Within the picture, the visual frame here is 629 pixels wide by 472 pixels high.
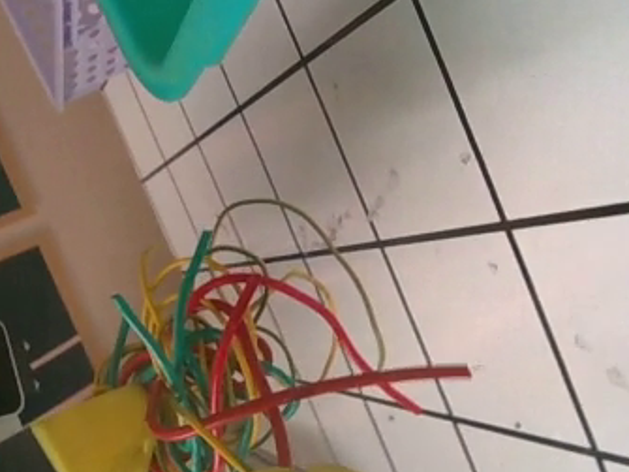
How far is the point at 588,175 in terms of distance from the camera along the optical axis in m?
0.247

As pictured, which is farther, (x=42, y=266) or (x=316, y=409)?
(x=42, y=266)

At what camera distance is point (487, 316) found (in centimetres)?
32.8

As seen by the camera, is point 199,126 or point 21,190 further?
point 21,190

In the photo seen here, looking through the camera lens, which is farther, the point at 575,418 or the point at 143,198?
the point at 143,198

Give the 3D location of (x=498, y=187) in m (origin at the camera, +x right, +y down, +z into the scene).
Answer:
(0.070, -0.019, 0.287)

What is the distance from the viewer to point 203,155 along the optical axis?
554mm

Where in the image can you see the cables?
[222, 339]

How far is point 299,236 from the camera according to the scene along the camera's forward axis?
0.466 meters

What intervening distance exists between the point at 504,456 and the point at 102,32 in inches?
13.82

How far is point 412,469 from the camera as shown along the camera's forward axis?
0.463m

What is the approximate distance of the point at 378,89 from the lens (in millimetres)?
328

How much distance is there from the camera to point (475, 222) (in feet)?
1.011

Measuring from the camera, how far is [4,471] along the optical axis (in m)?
0.242

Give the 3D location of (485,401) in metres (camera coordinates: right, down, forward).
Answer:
(0.081, 0.079, 0.358)

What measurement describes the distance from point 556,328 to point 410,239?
8.8 centimetres

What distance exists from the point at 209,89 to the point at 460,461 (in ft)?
0.917

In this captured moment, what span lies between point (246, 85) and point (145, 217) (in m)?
0.389
